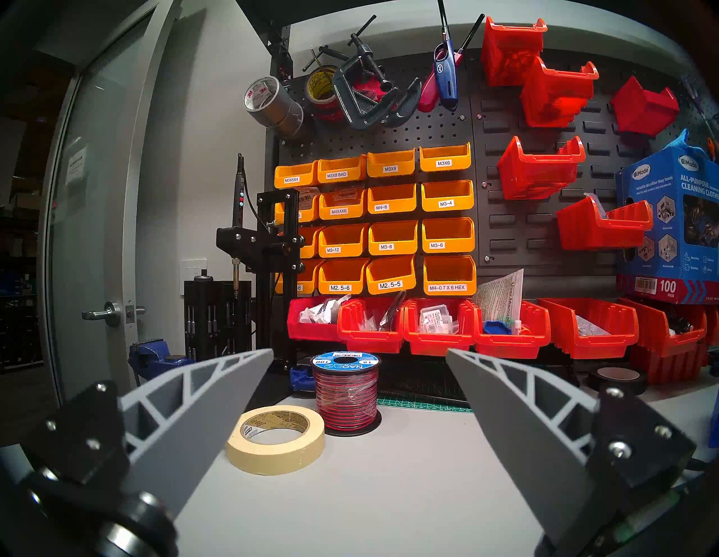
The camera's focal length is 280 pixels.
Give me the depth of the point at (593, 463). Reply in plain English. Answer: 1.7 inches or so.
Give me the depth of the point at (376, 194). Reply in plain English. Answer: 21.0 inches or so.
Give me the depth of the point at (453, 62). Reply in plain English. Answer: 16.9 inches or so.
